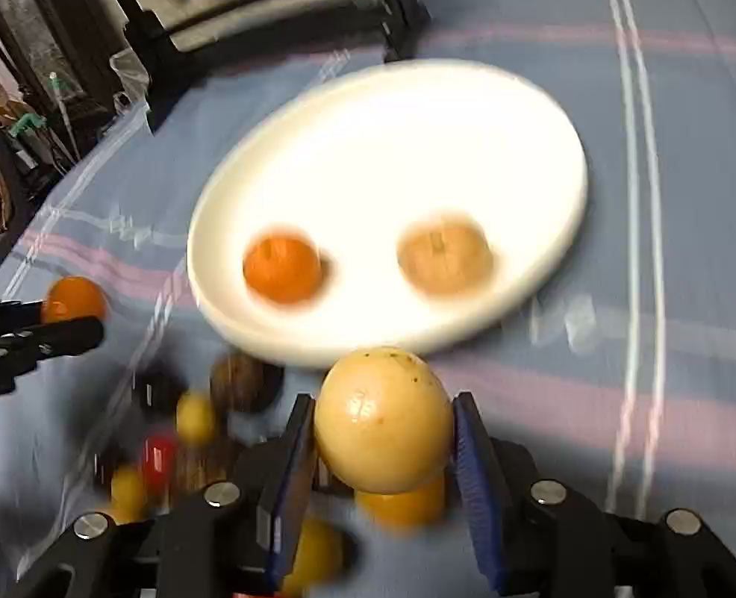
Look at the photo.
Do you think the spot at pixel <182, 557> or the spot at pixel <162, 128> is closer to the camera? spot at pixel <182, 557>
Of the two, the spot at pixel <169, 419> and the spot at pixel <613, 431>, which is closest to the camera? spot at pixel <613, 431>
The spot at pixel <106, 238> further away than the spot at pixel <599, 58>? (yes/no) yes
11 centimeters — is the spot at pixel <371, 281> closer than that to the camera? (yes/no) no
